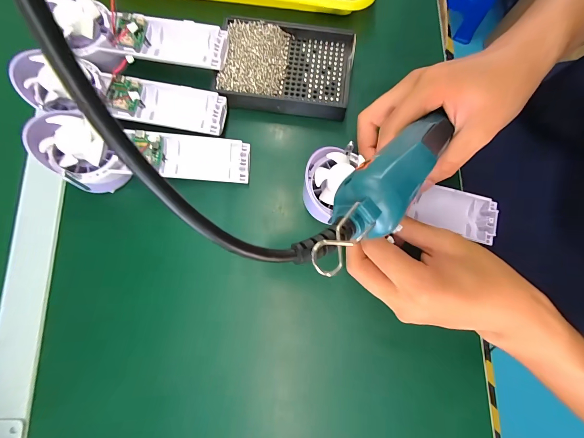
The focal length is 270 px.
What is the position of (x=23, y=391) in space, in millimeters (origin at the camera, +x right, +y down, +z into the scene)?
(-240, 154, 244)

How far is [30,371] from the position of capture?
0.255 metres

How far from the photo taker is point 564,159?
0.817 ft

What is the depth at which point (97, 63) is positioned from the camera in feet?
0.880

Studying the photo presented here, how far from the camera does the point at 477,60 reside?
0.649ft

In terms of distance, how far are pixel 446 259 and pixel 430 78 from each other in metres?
0.129

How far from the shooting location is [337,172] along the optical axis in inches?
9.15

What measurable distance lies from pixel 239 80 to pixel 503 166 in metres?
0.282

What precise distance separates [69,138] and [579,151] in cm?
44.0

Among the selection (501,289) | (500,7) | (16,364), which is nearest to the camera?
(501,289)

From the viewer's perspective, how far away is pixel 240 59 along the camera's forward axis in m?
0.272

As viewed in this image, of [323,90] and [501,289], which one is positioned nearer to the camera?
[501,289]

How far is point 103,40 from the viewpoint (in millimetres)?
266

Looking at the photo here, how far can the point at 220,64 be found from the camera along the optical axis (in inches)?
10.36

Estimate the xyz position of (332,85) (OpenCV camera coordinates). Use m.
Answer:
(0.043, -0.139, 0.284)

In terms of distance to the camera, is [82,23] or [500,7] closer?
[82,23]

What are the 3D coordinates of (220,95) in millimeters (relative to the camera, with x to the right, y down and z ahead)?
(-71, -121, 269)

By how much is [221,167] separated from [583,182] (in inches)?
12.77

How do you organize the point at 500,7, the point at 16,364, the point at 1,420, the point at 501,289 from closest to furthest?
1. the point at 501,289
2. the point at 1,420
3. the point at 16,364
4. the point at 500,7

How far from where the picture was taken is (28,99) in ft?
0.790

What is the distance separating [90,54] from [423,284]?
1.166ft

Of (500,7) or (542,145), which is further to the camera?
(500,7)

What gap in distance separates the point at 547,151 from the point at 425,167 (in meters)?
0.210
